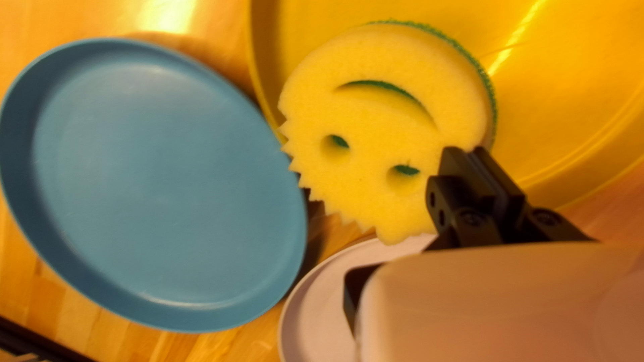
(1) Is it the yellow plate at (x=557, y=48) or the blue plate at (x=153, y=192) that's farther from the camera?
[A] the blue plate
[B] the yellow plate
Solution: [A] the blue plate
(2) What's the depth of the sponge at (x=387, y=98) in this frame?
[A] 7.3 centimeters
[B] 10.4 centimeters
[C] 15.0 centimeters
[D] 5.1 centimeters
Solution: [C] 15.0 centimeters
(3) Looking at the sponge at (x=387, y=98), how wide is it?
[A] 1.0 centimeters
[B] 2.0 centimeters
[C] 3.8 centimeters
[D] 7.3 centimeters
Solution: [D] 7.3 centimeters
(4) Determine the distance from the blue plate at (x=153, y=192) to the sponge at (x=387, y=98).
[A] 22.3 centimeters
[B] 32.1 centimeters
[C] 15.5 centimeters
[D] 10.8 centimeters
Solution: [A] 22.3 centimeters
